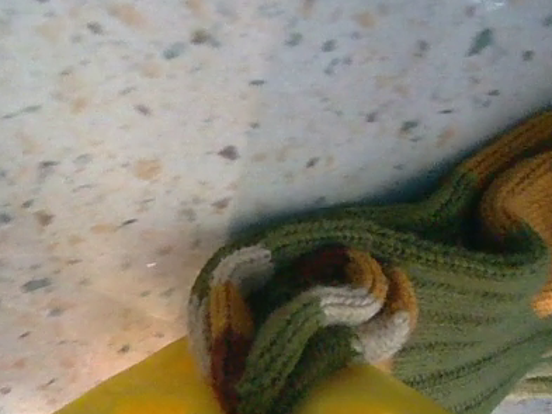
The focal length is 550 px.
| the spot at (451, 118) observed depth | 3.5 in |
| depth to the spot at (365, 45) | 2.9 in |
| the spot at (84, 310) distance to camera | 3.5 in |
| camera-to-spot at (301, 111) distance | 3.0 in |
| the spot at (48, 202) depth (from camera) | 2.8 in |
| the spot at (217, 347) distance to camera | 3.2 in |
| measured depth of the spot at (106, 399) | 2.8 in |
